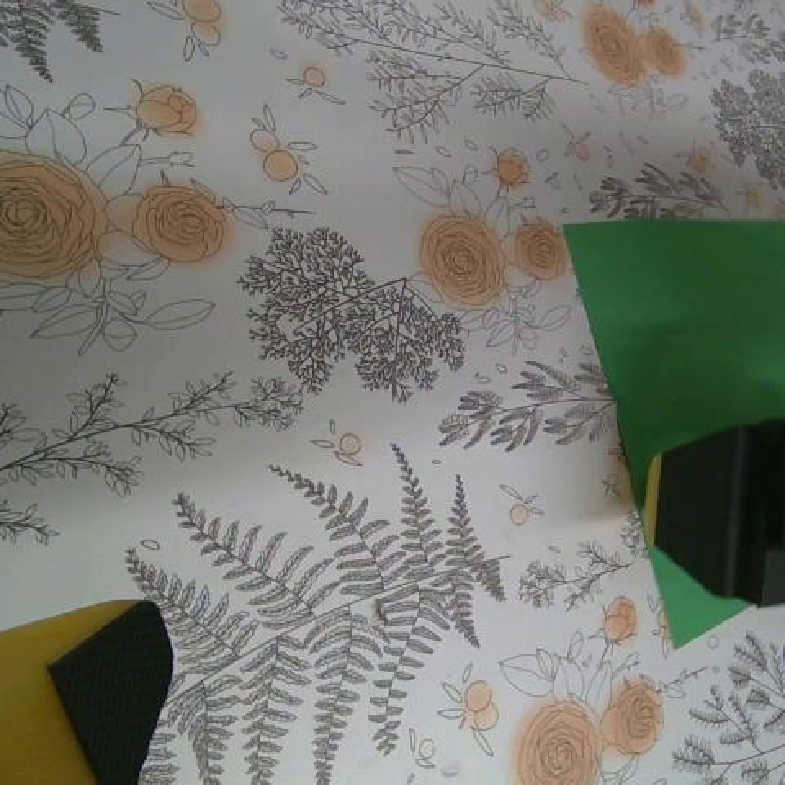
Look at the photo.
### Give me the depth of the green paper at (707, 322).
33.3 centimeters

### Left/right offset of the green paper with respect to the end effector?
right: 12.5 centimeters

